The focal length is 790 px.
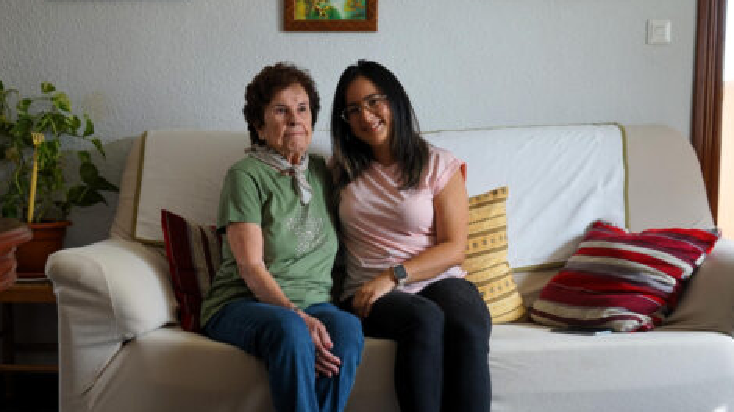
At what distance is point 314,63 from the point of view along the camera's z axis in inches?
109

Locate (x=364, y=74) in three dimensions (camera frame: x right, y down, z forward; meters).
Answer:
(-0.01, -0.36, 2.17)

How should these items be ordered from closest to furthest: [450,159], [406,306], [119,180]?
1. [406,306]
2. [450,159]
3. [119,180]

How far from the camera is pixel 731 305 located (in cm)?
203

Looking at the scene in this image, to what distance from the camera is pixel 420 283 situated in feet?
6.83

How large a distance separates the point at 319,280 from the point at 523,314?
66 cm

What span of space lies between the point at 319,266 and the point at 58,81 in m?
1.30

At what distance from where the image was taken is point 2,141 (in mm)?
2669

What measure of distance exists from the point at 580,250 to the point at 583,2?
0.97 metres

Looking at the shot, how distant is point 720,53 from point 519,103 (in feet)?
2.31

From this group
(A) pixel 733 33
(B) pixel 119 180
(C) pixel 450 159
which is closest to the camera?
(C) pixel 450 159

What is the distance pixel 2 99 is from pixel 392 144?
53.0 inches

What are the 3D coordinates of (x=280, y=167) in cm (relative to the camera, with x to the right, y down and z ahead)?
(-22, -10, 204)

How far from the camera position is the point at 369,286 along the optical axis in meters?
2.01

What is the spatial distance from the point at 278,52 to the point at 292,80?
2.32ft

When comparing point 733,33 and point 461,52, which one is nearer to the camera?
point 461,52

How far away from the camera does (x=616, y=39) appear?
2840mm

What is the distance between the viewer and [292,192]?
2038mm

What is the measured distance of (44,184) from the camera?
2.55 metres

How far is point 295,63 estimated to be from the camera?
2.75m

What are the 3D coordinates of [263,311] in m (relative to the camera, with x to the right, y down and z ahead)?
(-0.24, 0.24, 1.80)

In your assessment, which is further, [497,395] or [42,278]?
[42,278]
